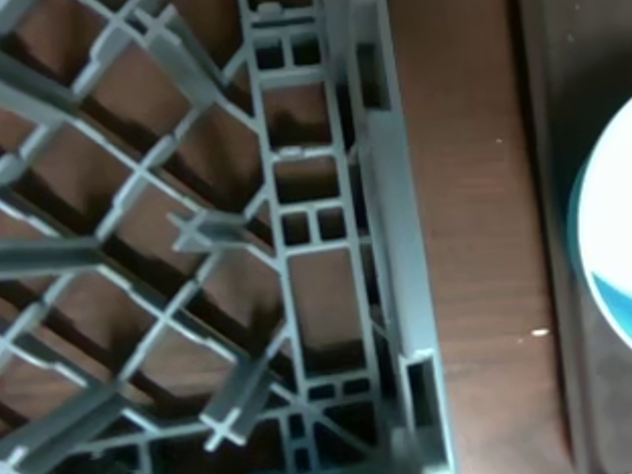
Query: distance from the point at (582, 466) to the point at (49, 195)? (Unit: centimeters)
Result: 24.1 centimeters.
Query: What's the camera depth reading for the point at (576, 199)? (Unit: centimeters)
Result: 23.3 centimeters.
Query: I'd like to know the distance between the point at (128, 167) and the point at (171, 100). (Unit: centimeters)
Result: 3.1 centimeters.
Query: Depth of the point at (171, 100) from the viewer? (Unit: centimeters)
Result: 27.0 centimeters.
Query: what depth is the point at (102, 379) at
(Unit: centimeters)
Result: 27.4 centimeters.
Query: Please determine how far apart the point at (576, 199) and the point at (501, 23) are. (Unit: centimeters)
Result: 8.6 centimeters.
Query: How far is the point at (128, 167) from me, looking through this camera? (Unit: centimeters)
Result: 27.3 centimeters.
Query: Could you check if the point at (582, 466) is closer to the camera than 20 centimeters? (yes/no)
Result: No.
